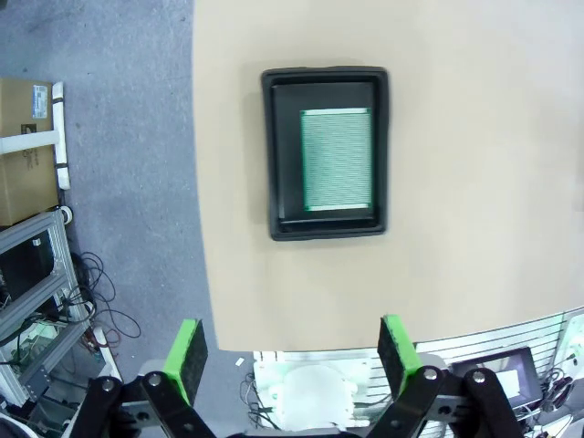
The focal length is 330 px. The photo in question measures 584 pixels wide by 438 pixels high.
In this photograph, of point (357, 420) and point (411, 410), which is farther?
point (357, 420)

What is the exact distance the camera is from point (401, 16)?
0.324 m

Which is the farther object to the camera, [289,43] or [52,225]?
[52,225]

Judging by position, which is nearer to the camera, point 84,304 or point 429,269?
point 429,269

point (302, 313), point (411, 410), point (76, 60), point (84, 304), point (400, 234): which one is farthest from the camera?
point (84, 304)

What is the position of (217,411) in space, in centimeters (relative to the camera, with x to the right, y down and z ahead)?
(-44.3, 112.5, 170.2)

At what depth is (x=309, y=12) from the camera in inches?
12.81

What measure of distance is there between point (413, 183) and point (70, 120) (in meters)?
1.453

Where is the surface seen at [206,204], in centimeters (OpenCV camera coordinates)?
(-10.5, -2.3, 39.5)

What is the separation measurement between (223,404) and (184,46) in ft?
6.001

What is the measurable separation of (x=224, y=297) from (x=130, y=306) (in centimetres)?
128.7

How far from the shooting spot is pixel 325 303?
436mm

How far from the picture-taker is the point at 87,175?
126.4 cm

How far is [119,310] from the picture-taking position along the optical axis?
1471 millimetres

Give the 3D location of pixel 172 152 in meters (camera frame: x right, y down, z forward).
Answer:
(-0.480, -0.281, 1.236)

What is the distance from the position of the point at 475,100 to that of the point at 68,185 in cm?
155.8

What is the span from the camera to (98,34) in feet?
3.515

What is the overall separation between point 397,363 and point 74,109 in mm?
1564

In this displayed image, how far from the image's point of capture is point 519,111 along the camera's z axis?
35.5 cm

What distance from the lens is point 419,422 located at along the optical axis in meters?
0.078

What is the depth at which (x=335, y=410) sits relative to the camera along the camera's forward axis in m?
0.543

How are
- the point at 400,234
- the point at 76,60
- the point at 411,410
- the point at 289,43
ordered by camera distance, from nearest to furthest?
the point at 411,410 < the point at 289,43 < the point at 400,234 < the point at 76,60

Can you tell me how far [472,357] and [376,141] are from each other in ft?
1.941
